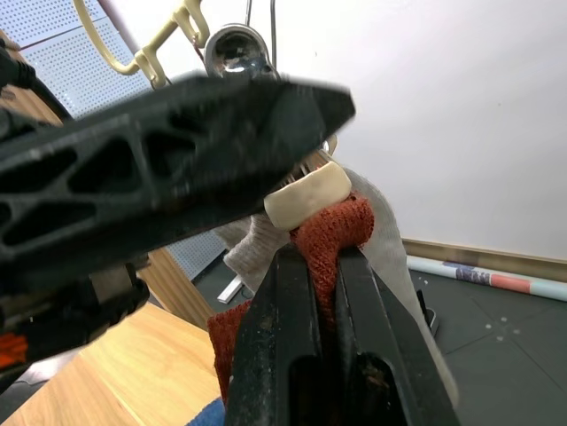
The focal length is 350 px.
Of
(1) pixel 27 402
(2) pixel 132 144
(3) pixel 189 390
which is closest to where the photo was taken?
(2) pixel 132 144

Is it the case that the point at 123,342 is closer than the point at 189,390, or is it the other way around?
the point at 189,390

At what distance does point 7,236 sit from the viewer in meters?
0.07

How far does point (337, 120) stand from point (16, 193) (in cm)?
7.1

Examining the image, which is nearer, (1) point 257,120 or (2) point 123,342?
(1) point 257,120

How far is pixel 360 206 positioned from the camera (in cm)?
8.7

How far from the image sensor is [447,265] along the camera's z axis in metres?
1.09

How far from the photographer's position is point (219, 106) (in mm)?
71

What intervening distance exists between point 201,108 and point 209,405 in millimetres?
282

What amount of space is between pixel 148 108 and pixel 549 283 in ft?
3.62

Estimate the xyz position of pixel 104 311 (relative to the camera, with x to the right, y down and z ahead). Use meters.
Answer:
(-0.055, 0.031, 0.105)

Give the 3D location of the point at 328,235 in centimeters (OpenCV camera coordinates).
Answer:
(1.0, 0.6, 8.1)

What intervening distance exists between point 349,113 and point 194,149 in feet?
0.13

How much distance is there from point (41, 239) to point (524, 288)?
1.12 metres

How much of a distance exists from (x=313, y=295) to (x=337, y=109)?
0.04 metres

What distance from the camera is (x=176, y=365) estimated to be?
1.206ft

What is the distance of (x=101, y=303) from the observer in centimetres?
10.3

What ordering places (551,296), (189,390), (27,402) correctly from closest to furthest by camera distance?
(189,390) < (27,402) < (551,296)

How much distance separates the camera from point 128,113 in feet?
0.22

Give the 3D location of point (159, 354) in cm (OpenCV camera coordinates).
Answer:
(-14.6, 16.8, 39.9)

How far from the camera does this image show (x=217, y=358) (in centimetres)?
9.2

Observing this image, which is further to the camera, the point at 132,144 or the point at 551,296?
the point at 551,296

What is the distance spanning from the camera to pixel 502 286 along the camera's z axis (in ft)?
3.16
